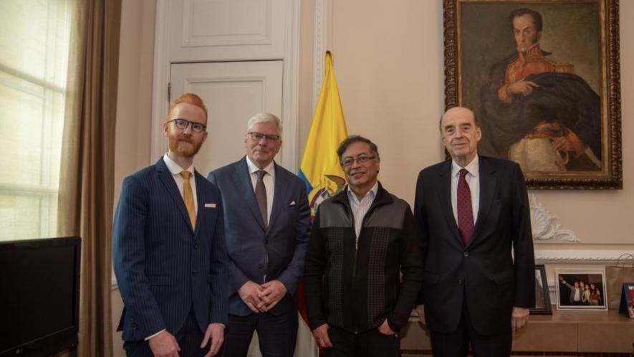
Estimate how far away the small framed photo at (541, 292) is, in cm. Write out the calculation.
Opposite edges: (542, 264), (541, 314)
Physical span ≈ 30.8 cm
Apparent span = √((542 − 541)² + (314 − 264)²) = 50 px
Focal length ≈ 490 px
Depth = focal length × physical span / apparent span = 490 × 30.8 / 50 = 301.8 cm
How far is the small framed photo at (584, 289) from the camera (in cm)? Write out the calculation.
Opposite edges: (556, 289), (606, 289)
Physical span ≈ 31.5 cm
Apparent span = 606 − 556 = 50 px
Depth = focal length × physical span / apparent span = 490 × 31.5 / 50 = 308.7 cm
